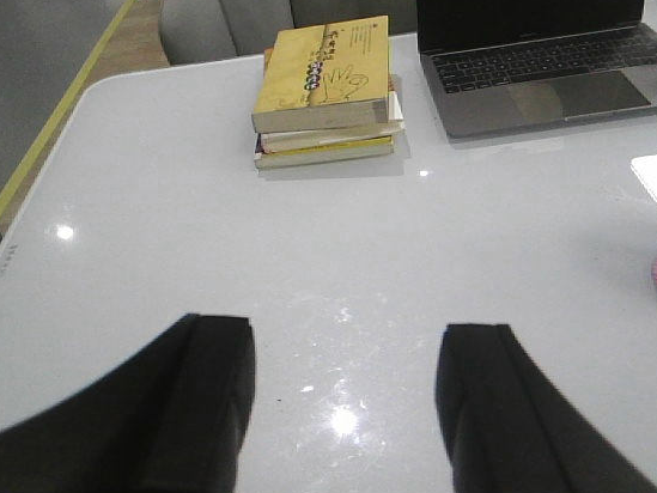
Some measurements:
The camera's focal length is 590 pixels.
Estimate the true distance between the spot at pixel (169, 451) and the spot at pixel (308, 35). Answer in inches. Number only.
28
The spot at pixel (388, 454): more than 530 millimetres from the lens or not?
no
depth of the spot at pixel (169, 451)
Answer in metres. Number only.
0.08
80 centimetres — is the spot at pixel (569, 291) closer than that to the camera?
yes
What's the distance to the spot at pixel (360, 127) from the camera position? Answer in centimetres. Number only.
62
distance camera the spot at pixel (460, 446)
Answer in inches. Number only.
4
